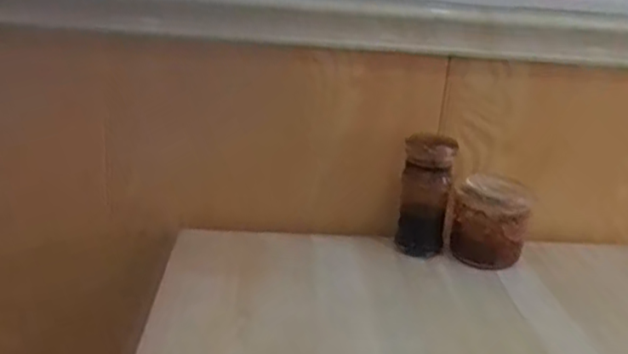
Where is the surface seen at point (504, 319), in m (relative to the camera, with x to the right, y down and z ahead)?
(0.192, 0.144, 0.657)

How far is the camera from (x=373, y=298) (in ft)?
2.139

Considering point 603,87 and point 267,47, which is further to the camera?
point 603,87

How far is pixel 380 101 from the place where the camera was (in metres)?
0.774

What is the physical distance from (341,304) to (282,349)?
9.9cm

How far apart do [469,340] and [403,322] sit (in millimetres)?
64

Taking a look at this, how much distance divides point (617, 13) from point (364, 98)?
31.4cm

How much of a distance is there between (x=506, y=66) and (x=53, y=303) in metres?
0.623

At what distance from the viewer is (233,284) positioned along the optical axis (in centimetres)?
64.0

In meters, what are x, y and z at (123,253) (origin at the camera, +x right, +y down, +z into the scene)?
(-0.226, 0.090, 0.771)

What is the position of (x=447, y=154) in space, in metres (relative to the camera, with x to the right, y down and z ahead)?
(0.149, -0.025, 0.727)

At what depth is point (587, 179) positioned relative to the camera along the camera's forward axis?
82.2cm

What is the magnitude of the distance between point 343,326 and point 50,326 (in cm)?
42.4

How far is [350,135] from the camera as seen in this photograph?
2.602 feet

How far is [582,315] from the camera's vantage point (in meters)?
0.681

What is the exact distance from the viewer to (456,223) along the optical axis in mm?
750

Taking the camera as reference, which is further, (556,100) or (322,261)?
(556,100)

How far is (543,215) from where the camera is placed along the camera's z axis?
0.831 m

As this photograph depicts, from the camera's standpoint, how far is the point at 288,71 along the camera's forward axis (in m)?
0.748

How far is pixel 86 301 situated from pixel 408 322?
41.3cm
